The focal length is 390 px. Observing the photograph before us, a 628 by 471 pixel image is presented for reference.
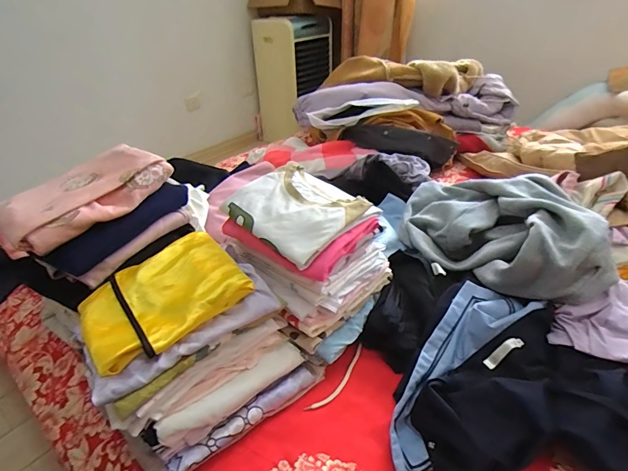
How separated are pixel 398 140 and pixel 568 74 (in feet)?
5.229

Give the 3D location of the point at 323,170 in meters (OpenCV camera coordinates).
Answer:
(0.033, -0.209, 1.250)

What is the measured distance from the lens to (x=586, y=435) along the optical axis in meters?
0.512

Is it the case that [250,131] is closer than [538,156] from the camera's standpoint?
No

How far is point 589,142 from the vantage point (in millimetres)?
1406

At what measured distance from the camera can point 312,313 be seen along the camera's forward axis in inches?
24.90

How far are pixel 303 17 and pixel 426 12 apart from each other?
2.310ft

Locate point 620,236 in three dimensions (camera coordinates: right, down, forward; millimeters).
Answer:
(652, 3, 805)

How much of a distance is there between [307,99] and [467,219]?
0.780m

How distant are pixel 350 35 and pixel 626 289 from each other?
217.3cm

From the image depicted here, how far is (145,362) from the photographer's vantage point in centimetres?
51.9

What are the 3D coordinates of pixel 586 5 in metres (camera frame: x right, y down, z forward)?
(1.409, -1.189, 1.956)

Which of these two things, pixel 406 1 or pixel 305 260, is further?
pixel 406 1

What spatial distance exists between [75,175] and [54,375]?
37.4 centimetres

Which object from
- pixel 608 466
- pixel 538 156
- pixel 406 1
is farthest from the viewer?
pixel 406 1

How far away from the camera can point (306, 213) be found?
62.7 centimetres

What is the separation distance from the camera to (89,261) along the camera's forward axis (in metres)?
0.681

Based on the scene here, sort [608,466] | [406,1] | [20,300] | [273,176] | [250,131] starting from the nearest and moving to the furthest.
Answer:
[608,466] → [273,176] → [20,300] → [406,1] → [250,131]

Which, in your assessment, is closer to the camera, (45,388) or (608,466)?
(608,466)

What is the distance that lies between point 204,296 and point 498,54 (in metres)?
2.397

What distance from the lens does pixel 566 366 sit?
597mm

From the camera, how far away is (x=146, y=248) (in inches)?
27.84

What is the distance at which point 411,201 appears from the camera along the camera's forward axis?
985 mm
